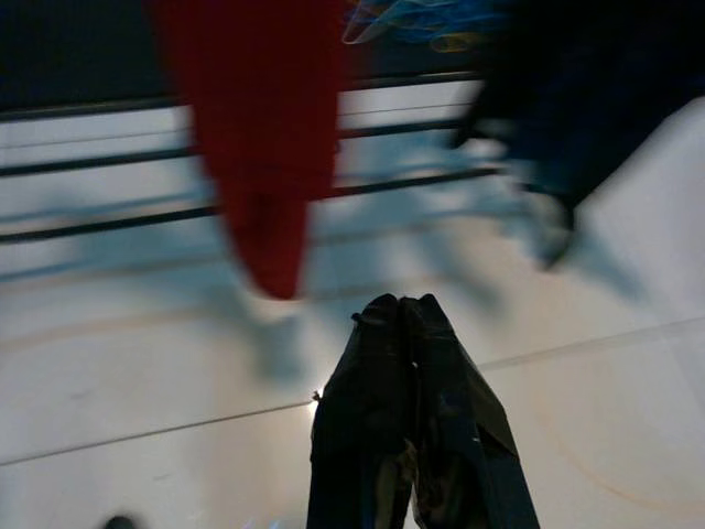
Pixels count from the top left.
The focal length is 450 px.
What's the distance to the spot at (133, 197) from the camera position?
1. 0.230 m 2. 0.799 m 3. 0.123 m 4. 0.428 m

2

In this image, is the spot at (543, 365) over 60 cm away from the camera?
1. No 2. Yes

2

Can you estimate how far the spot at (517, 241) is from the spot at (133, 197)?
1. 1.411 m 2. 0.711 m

2

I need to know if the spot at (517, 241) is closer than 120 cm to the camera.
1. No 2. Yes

2

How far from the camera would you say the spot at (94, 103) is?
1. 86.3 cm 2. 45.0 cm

1

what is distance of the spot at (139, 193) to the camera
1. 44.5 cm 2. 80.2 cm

2

